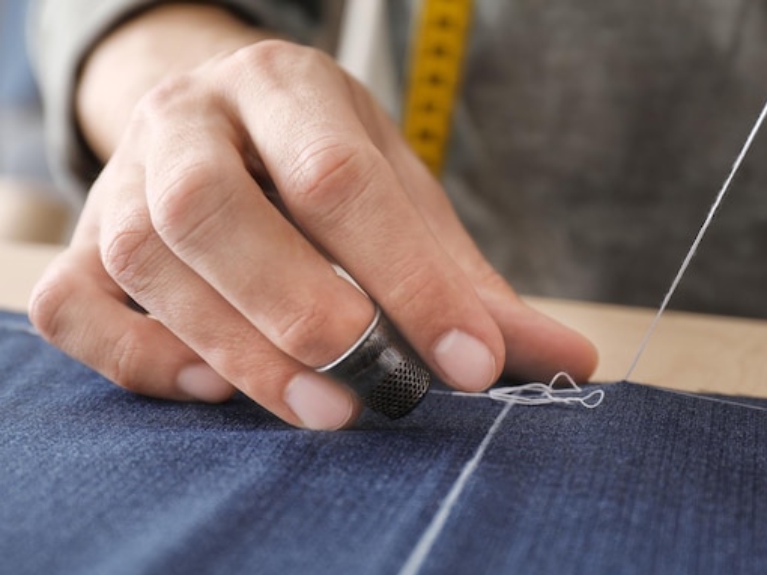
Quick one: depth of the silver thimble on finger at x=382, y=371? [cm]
30.7 centimetres.
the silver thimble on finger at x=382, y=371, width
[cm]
1.8 centimetres.
